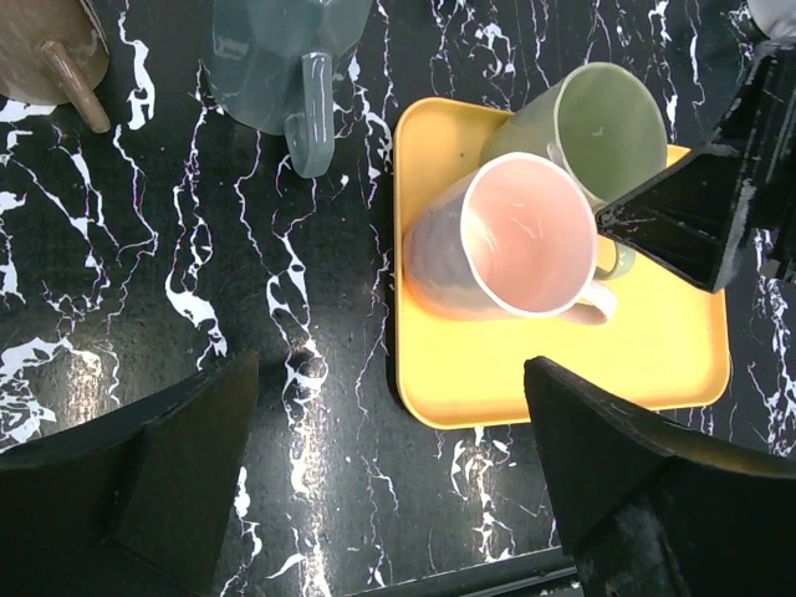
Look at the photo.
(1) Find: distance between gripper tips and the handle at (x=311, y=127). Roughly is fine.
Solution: 15 centimetres
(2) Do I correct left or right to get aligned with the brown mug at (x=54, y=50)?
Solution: left
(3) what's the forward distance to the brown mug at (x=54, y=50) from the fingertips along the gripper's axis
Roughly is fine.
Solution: 14 centimetres
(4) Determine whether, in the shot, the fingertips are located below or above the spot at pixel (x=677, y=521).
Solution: above
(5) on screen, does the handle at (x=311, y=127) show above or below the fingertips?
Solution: above
